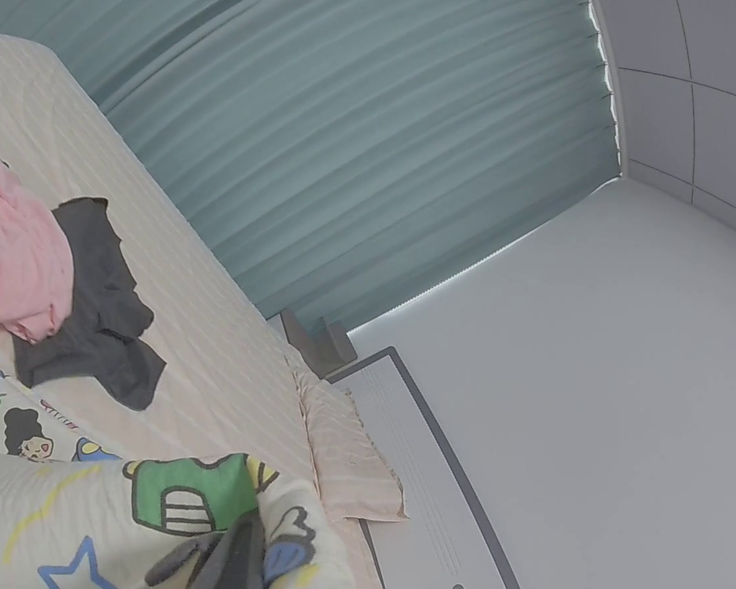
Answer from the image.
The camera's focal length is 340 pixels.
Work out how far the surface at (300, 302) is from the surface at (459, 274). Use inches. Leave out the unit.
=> 38.7
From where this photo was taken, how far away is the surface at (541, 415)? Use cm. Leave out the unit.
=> 131.2
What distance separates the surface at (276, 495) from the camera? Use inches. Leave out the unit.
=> 3.2
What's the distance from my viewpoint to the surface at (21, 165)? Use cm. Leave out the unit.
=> 39.4
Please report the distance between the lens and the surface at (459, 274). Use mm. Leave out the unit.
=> 2169
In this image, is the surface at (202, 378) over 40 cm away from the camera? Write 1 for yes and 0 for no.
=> 1
